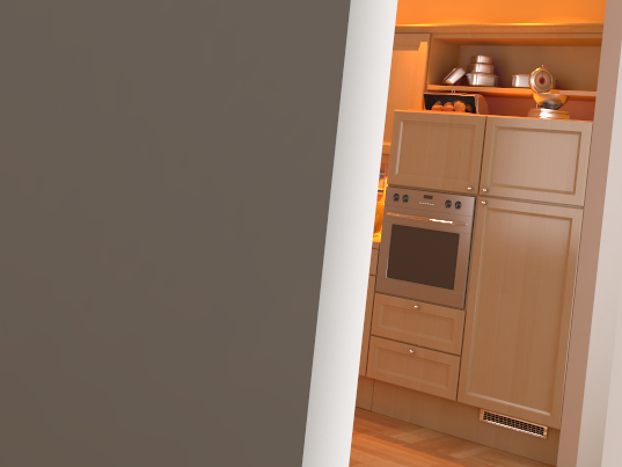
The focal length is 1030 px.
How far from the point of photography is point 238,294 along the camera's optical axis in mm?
1442

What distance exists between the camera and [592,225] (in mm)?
4885

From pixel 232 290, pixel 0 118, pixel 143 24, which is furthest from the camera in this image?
pixel 0 118

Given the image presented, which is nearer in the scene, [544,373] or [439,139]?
[544,373]

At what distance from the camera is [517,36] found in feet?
18.0

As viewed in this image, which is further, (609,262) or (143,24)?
(609,262)

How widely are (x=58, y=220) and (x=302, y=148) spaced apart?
55 centimetres

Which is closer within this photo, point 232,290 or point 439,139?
point 232,290

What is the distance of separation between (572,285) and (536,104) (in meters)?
0.99

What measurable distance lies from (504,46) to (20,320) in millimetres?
4579

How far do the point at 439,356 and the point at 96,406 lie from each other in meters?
3.96

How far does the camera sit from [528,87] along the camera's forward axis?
5538mm

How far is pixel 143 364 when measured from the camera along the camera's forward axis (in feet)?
5.16

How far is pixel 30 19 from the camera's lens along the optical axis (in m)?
1.79

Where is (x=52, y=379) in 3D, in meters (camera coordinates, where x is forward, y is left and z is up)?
(1.72, 0.43, -0.24)

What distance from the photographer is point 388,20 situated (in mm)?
1382

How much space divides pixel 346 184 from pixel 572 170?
150 inches

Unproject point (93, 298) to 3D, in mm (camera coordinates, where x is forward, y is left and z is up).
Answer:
(1655, 347, -103)

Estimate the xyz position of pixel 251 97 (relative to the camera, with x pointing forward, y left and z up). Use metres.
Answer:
(1.43, 0.08, 0.19)

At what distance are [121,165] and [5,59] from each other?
39cm

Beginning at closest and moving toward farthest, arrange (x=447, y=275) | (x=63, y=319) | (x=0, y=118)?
(x=63, y=319), (x=0, y=118), (x=447, y=275)

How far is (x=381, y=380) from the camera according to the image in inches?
224

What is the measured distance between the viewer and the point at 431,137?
5508 mm
